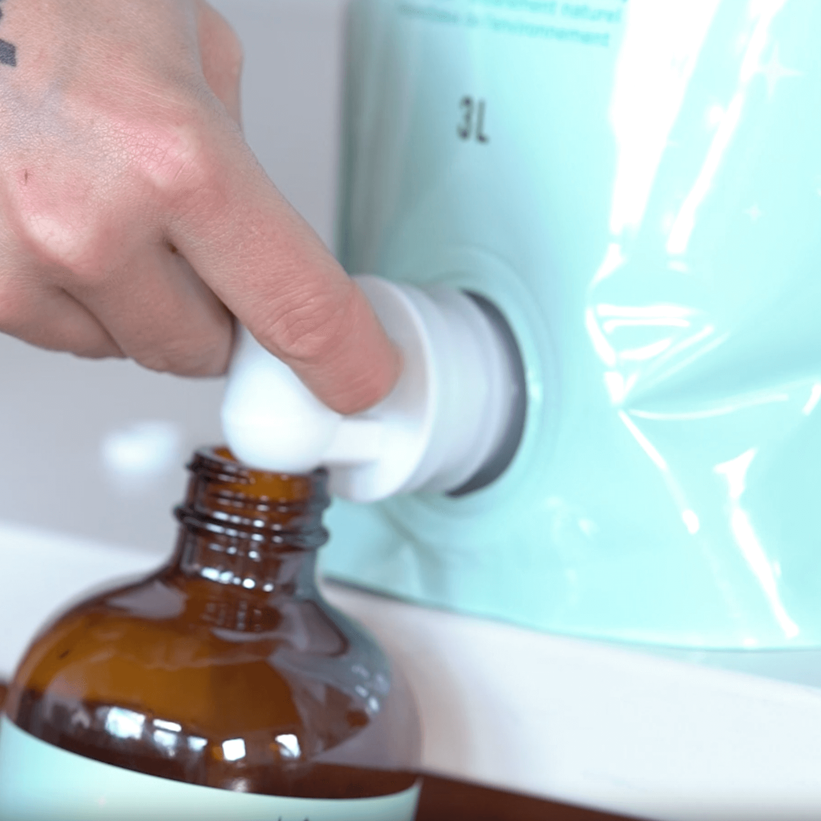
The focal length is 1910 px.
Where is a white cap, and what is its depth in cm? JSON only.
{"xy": [410, 421], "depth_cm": 38.8}
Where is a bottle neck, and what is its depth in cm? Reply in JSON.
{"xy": [250, 528], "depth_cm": 37.8}
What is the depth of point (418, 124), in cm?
42.6
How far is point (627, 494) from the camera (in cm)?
39.2
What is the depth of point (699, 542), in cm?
38.5
